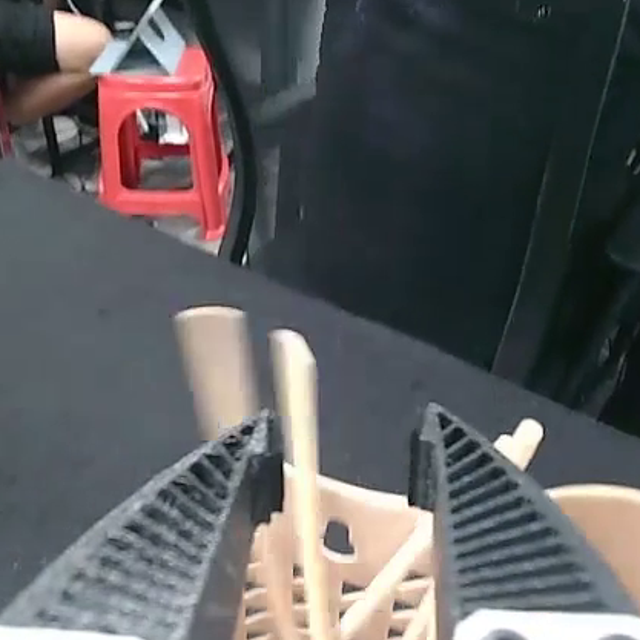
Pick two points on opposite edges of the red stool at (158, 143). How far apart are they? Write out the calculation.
Real span ~ 26.2 cm
Edges: (101, 144), (220, 142)
Apparent span = sqrt((220 - 101)**2 + (144 - 142)**2) = 119 px
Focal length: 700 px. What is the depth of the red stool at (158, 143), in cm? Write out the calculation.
Distance from the camera = focal length * real span / apparent span = 700 * 26.2 / 119 = 154.1 cm
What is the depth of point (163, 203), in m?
1.54
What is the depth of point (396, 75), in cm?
61.2
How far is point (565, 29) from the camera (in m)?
0.51
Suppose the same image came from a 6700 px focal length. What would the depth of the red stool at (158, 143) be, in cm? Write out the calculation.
Distance from the camera = focal length * real span / apparent span = 6700 * 26.2 / 119 = 1475.1 cm
